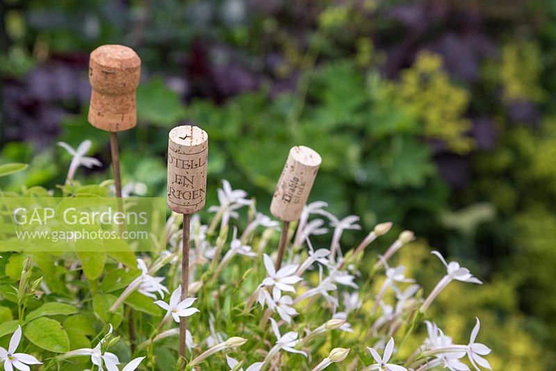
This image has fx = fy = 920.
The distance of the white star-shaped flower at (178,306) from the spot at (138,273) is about 1.9 inches.
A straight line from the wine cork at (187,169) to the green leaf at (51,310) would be 4.6 inches long.
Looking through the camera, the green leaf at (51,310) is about 20.9 inches away.
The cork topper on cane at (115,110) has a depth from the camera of 22.6 inches.
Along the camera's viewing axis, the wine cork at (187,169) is 20.0 inches out.
